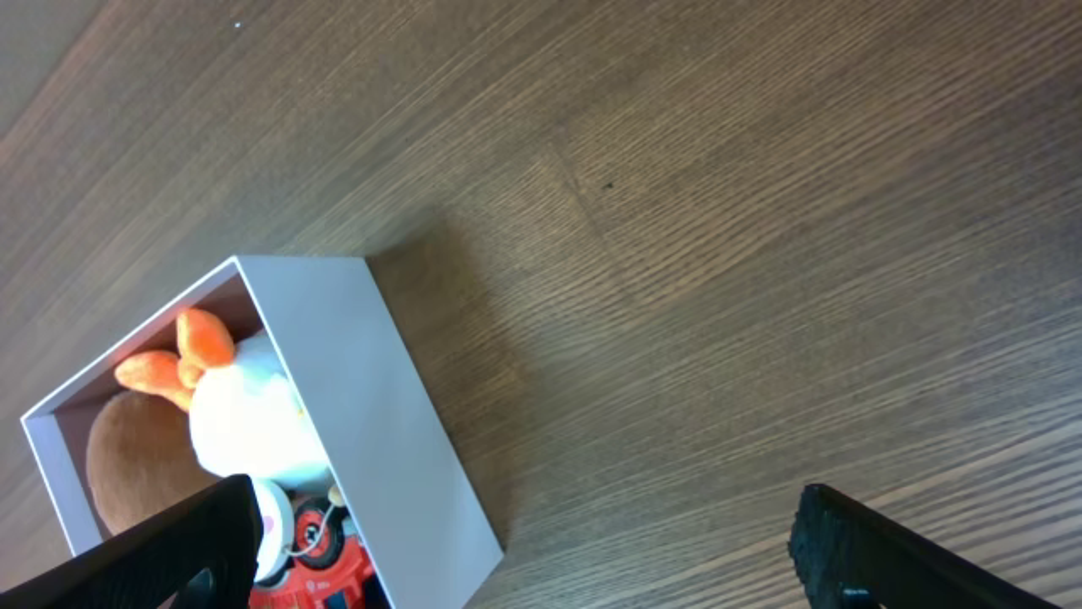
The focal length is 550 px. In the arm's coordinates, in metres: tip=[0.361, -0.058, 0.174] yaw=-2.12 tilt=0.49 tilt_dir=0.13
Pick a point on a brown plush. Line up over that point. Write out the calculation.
Brown plush: at (144, 472)
Going straight down, the gripper lands at: (658, 354)
Gap right in the image ~ -0.258 m
Gap up in the image ~ -0.067 m
Image right, in the arm's axes = (cos(yaw), sin(yaw)) = (cos(-2.12), sin(-2.12)) = (-0.522, -0.853)
Image up, in the arm's axes = (-sin(yaw), cos(yaw)) = (0.853, -0.522)
Move = gap right * image right + gap up * image up = -0.258 * (-0.522, -0.853) + (-0.067) * (0.853, -0.522) = (0.078, 0.255) m
New position = tip + move = (0.361, -0.058) + (0.078, 0.255) = (0.439, 0.197) m
Length of the move = sqrt(0.078**2 + 0.255**2) = 0.267 m
Lined up before moving (within 0.02 m)? 0.267 >= 0.02, so no
